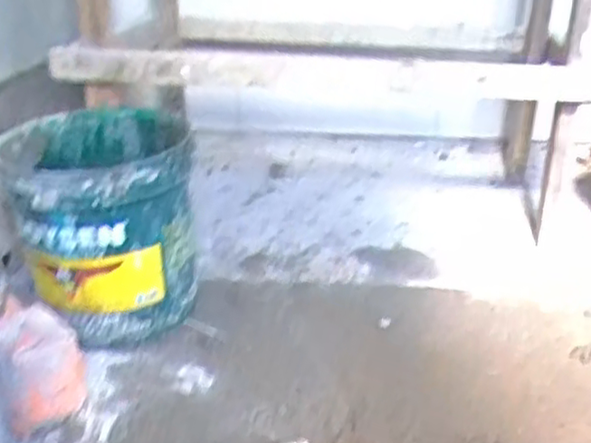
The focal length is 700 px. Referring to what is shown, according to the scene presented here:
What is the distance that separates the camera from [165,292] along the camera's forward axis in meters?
1.121

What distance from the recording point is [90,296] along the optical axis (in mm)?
1057

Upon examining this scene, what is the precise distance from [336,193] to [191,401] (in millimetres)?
738

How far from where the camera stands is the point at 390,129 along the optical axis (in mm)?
1731

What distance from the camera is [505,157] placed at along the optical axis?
1.982 meters

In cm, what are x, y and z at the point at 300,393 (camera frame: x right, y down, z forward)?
(0.8, 25.6, 103.9)

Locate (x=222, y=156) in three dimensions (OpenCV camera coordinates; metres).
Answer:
(-0.194, -0.172, 1.870)

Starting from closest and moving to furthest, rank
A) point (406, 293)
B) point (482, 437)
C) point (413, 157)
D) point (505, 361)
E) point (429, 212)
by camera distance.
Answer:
point (482, 437) < point (505, 361) < point (406, 293) < point (429, 212) < point (413, 157)

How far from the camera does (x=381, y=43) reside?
5.450ft

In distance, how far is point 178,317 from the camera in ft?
3.838

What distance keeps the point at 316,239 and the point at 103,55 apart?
1.816 ft

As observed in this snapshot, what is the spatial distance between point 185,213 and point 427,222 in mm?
630

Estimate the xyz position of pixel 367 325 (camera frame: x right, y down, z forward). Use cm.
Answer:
(12.4, 17.9, 119.4)

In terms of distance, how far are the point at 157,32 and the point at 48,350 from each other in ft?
3.513

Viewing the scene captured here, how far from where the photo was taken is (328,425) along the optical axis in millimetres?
1000

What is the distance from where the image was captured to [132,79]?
1336mm

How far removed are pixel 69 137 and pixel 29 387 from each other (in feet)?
1.520

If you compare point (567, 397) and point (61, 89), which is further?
point (61, 89)

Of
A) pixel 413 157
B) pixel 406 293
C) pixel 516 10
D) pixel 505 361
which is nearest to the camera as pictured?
pixel 505 361

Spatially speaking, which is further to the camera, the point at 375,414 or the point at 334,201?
the point at 334,201

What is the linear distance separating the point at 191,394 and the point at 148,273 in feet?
0.636

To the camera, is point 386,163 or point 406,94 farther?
point 386,163

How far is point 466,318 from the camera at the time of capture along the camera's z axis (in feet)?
4.040
